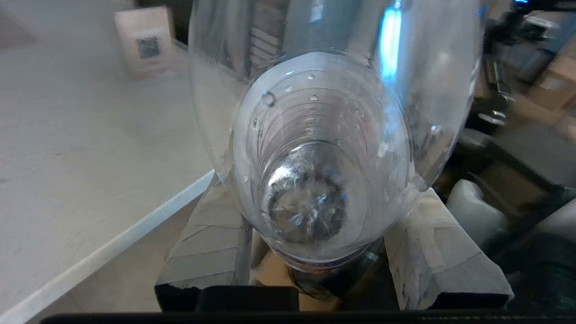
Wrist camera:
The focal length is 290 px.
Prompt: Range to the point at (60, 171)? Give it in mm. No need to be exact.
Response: approximately 399 millimetres

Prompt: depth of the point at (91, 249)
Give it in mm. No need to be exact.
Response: approximately 348 millimetres

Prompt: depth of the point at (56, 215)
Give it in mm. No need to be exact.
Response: approximately 360 millimetres

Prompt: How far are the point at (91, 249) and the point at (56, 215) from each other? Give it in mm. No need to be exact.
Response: approximately 67 millimetres

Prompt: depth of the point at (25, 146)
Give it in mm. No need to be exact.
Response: approximately 412 millimetres

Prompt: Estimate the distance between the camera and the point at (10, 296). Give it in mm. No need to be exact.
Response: approximately 299 millimetres

